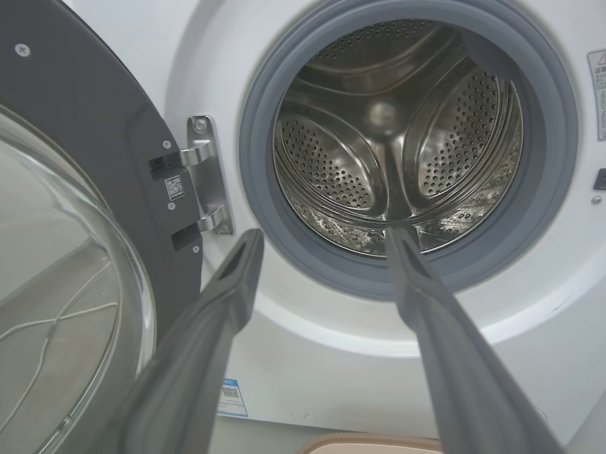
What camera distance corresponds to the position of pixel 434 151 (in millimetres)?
680

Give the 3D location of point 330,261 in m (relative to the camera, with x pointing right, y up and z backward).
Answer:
(0.037, -0.046, -0.411)

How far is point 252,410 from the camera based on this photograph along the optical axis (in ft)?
1.816

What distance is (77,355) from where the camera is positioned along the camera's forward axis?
269mm

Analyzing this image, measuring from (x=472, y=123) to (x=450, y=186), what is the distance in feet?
0.493

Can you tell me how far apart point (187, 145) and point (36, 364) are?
0.750 ft

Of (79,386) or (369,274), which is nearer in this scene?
(79,386)

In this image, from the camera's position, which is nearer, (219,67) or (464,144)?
(219,67)

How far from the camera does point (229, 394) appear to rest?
0.536m

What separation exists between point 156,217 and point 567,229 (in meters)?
0.417

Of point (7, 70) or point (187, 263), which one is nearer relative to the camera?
point (7, 70)

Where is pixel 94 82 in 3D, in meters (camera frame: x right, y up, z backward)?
(-0.150, 0.105, -0.229)

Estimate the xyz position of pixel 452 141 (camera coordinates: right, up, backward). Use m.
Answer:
(0.335, 0.192, -0.664)

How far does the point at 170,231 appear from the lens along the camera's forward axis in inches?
12.14

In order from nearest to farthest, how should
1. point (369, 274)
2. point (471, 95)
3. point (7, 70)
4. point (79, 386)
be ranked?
1. point (7, 70)
2. point (79, 386)
3. point (369, 274)
4. point (471, 95)

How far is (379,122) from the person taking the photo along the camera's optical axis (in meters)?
0.668

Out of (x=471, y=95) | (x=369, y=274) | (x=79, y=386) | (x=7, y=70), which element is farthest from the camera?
(x=471, y=95)

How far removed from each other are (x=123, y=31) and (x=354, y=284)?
36.0 centimetres

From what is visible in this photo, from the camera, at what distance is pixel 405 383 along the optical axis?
0.440m

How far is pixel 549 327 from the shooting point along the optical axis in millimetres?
344

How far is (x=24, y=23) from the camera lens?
0.189 metres

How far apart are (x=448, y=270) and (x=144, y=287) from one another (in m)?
0.322

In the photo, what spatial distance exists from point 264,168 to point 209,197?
7.5cm
